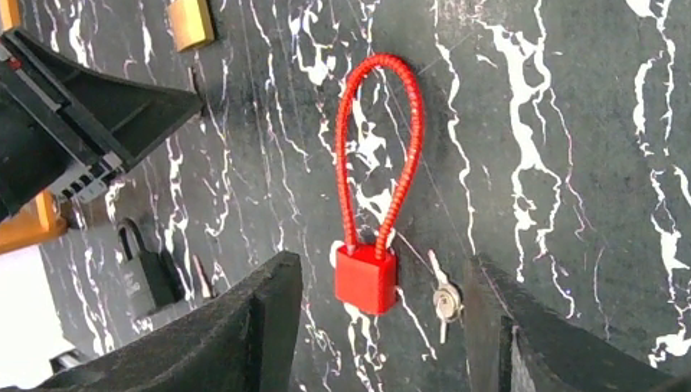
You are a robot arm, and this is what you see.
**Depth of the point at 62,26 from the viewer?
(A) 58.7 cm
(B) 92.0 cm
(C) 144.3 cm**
A

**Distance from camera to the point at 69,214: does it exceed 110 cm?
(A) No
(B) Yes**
A

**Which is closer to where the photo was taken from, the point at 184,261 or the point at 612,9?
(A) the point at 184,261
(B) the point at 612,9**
B

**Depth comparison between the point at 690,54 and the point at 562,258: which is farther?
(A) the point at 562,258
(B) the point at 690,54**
A

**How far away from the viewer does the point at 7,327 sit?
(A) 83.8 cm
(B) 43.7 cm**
A

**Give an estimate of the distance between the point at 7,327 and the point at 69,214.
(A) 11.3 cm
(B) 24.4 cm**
B

